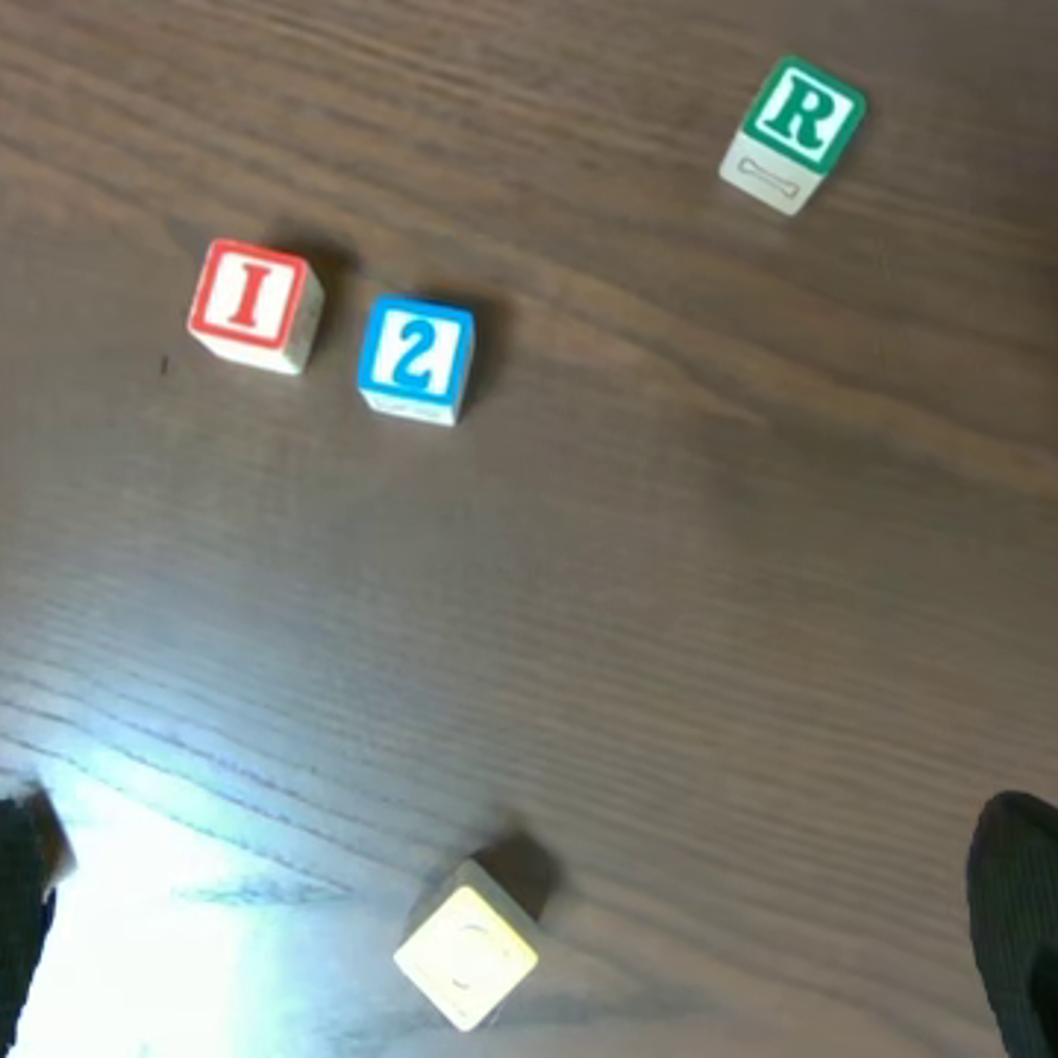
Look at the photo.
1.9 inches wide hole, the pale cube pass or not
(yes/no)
yes
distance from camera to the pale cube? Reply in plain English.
It's roughly 10.5 inches from the lens.
